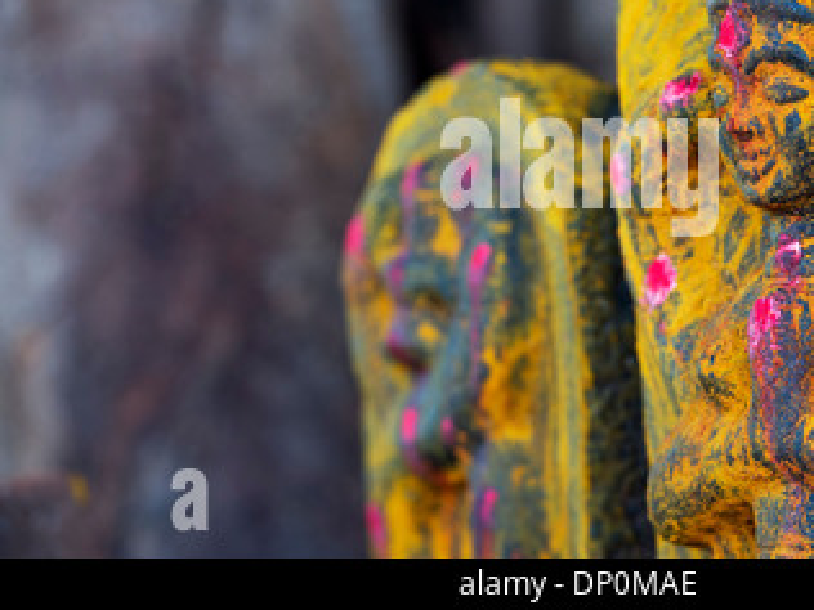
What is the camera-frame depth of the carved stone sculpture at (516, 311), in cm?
122.3
